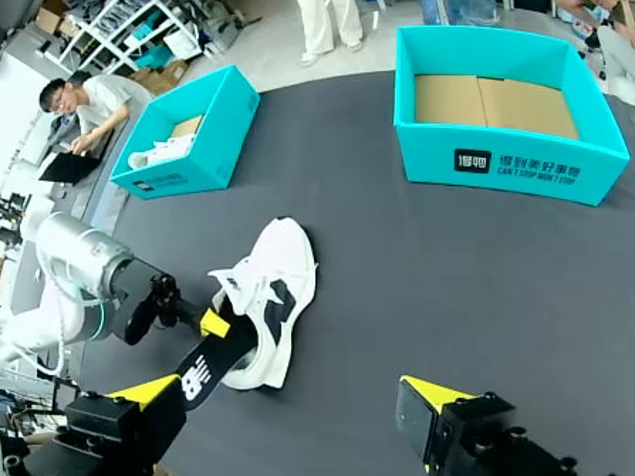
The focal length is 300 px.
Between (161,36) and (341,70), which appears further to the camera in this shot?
(161,36)

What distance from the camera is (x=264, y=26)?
2.73 meters

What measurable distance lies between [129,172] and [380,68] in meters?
1.77

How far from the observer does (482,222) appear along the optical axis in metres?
0.42

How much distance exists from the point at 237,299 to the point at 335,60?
2.17m

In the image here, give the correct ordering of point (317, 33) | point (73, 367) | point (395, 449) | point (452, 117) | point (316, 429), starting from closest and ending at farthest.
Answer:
point (395, 449)
point (316, 429)
point (452, 117)
point (73, 367)
point (317, 33)

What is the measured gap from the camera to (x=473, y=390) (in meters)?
0.34

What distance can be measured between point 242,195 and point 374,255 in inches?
12.74

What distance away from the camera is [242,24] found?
9.608 ft

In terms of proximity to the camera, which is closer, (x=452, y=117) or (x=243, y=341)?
(x=243, y=341)

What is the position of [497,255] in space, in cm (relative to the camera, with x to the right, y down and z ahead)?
(27.4, 1.8, 39.4)

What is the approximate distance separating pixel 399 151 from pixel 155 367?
68.2 centimetres

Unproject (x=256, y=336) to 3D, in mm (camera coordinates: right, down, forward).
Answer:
(-90, 144, 417)

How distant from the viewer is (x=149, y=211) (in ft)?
2.52

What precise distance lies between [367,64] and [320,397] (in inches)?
82.68

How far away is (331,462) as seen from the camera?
14.12 inches

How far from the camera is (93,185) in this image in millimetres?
1111

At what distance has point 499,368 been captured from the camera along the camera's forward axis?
1.093ft

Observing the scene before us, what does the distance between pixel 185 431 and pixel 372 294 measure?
45.8 centimetres

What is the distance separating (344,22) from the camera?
178.1 cm

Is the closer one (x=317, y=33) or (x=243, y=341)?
(x=243, y=341)

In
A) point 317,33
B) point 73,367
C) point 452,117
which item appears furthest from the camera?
point 317,33

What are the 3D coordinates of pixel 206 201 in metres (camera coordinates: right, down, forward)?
(-0.261, -0.092, 0.674)
